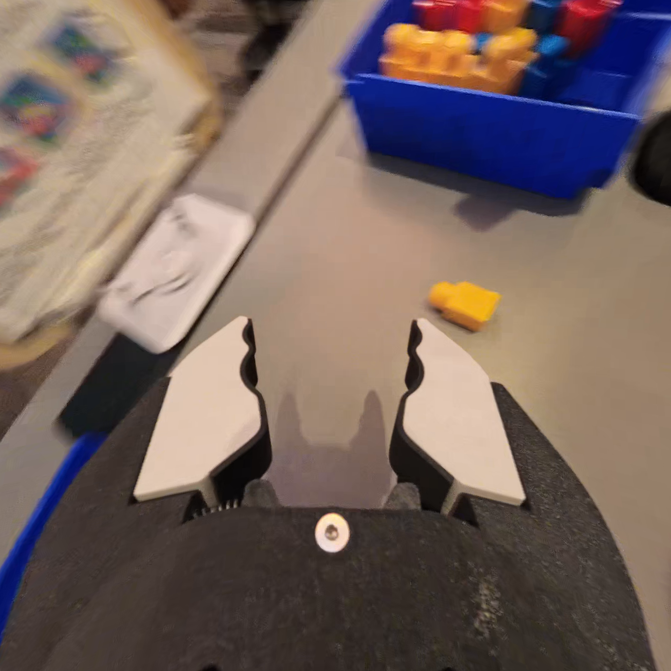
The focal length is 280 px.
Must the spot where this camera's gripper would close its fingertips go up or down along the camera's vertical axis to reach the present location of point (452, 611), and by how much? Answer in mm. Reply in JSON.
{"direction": "down", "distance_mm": 48}

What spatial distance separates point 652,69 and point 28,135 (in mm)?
539

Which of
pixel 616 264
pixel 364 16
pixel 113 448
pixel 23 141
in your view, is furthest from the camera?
pixel 364 16

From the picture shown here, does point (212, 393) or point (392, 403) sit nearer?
point (212, 393)

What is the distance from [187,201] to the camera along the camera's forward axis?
0.45 m

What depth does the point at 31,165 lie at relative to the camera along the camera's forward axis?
215mm

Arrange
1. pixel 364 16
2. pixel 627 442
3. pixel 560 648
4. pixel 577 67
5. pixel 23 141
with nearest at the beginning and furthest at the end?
pixel 560 648 → pixel 23 141 → pixel 627 442 → pixel 577 67 → pixel 364 16

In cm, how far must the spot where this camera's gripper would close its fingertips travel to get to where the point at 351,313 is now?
19.2

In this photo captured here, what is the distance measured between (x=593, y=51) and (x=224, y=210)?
1.645 ft

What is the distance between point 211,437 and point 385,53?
0.48 metres

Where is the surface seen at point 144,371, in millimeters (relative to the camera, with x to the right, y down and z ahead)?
(-257, 48, 378)

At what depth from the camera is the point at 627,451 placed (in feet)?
0.79

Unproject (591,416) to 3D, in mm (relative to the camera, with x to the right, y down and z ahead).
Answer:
(229, 73, 252)

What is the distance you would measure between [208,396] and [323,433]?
239mm

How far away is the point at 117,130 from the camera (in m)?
0.24

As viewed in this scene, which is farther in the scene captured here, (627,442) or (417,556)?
(627,442)

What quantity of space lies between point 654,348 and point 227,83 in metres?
2.33

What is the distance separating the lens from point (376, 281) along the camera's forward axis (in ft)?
1.11

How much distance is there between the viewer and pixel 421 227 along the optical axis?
344 millimetres

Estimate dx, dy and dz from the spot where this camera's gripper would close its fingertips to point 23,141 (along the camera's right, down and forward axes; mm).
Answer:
(-231, -136, 64)

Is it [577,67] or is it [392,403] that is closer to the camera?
[392,403]

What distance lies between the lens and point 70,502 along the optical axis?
2.23 inches

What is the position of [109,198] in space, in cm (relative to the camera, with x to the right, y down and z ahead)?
(-20.0, -12.1, 24.9)

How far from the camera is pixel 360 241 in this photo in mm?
358

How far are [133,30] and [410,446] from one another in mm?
371

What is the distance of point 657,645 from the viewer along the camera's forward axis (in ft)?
0.67

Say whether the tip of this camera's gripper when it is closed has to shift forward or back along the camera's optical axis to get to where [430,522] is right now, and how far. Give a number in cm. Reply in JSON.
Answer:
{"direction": "back", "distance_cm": 9.3}
